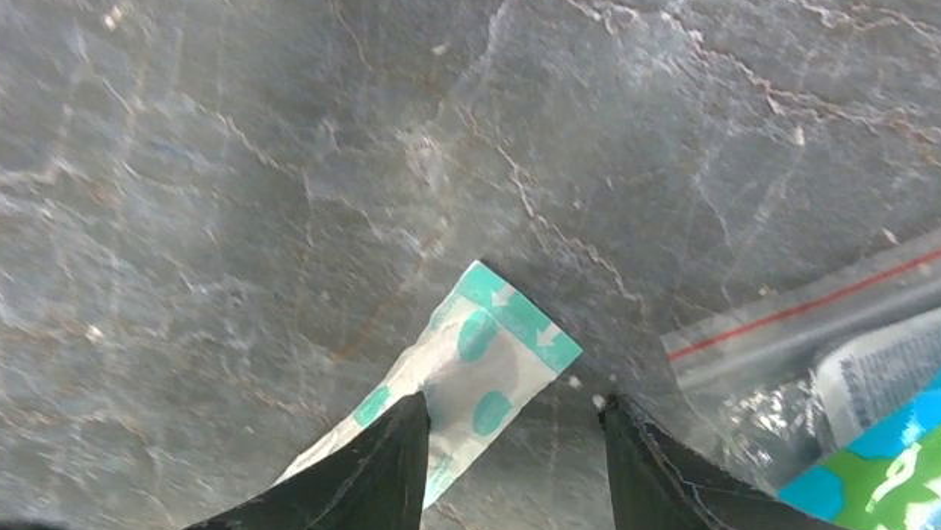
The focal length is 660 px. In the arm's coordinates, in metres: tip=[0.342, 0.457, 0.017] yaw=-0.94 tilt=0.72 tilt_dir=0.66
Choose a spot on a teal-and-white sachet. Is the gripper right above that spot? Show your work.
Teal-and-white sachet: at (492, 350)
Going straight down, the gripper lands at: (516, 403)
Gap right in the image ≈ -0.005 m
Gap up in the image ≈ 0.014 m
Image right, in the arm's axes = (cos(yaw), sin(yaw)) = (cos(-0.94), sin(-0.94)) = (0.590, -0.808)
Image up, in the arm's axes = (-sin(yaw), cos(yaw)) = (0.808, 0.590)
Move = gap right · image right + gap up · image up = -0.005 · (0.590, -0.808) + 0.014 · (0.808, 0.590) = (0.008, 0.012) m
Goal = tip + move = (0.342, 0.457) + (0.008, 0.012) = (0.350, 0.469) m
Distance to move = √(0.008² + 0.012²) = 0.014 m
Lined up (within 0.02 m)? 0.014 < 0.02, so yes
